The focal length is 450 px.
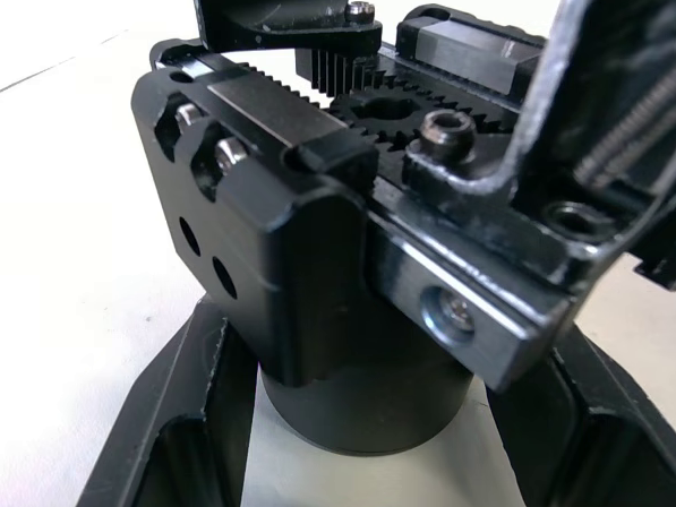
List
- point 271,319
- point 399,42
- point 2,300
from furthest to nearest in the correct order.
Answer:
point 2,300
point 399,42
point 271,319

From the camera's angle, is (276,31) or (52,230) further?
(52,230)

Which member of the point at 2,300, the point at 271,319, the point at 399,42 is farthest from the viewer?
the point at 2,300

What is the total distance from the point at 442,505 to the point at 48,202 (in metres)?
0.13

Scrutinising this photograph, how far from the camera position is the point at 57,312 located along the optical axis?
10.2 cm

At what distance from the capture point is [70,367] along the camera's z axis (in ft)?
0.30

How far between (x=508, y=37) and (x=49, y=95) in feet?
0.61

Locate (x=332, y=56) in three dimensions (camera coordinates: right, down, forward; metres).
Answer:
(-0.001, -0.033, 0.074)

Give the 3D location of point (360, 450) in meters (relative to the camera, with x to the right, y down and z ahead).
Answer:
(0.004, 0.037, 0.082)

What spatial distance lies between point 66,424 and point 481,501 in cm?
7.9

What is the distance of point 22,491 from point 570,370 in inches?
3.59

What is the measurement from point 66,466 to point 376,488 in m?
0.06

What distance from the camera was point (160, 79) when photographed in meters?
0.06

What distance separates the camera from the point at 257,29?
2.63 inches

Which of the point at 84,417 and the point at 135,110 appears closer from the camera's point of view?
the point at 135,110

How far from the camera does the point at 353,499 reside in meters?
0.08

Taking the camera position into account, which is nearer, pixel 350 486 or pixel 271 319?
pixel 271 319

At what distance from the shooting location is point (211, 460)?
58 mm

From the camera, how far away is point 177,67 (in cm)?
6.4

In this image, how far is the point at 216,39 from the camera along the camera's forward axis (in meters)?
0.07

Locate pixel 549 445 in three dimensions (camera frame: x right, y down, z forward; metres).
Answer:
(0.030, 0.027, 0.063)

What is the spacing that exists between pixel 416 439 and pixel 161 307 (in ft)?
0.21

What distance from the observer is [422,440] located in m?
0.08
